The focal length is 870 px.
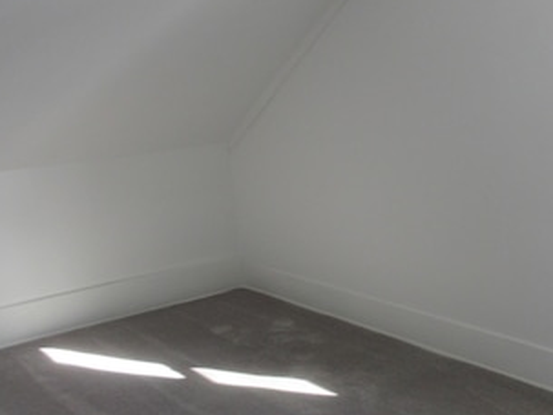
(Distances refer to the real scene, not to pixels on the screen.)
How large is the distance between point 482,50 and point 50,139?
1933 millimetres

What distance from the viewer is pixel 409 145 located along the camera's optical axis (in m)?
3.61

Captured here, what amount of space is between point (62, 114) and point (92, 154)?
1.55 ft

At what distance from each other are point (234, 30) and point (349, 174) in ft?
2.72

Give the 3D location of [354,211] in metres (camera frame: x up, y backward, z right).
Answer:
(-0.02, -3.98, 0.36)

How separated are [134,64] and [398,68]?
3.62 ft

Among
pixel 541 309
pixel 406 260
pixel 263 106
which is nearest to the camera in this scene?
pixel 541 309

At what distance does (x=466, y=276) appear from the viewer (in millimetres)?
3455

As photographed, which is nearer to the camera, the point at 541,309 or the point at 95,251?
the point at 541,309

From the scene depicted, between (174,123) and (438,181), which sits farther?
(174,123)

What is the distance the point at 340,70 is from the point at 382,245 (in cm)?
81

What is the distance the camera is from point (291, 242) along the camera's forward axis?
14.5ft

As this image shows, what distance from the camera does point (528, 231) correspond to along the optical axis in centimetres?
317

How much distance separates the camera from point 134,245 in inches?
175

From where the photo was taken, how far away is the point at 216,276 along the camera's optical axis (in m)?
4.71

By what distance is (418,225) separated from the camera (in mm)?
3646

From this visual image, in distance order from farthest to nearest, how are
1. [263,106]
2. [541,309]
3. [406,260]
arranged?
[263,106] → [406,260] → [541,309]

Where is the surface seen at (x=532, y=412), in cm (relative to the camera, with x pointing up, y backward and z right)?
(-71, -298, 89)

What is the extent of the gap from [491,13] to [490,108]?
347 millimetres

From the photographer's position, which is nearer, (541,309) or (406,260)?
(541,309)

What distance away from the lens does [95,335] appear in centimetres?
410

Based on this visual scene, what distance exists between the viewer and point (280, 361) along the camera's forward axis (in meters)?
3.62

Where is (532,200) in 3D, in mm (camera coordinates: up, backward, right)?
(27, -3137, 933)
